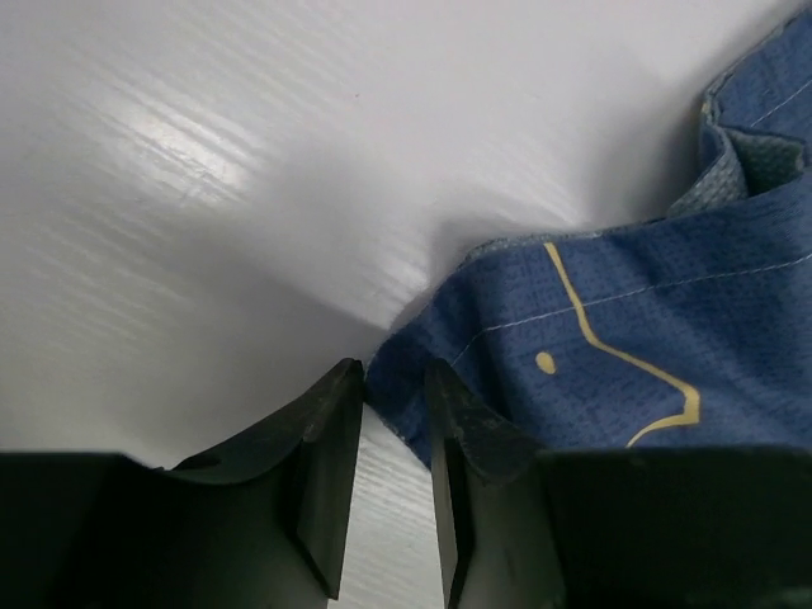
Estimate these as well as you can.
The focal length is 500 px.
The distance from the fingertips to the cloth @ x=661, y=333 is 78 mm.
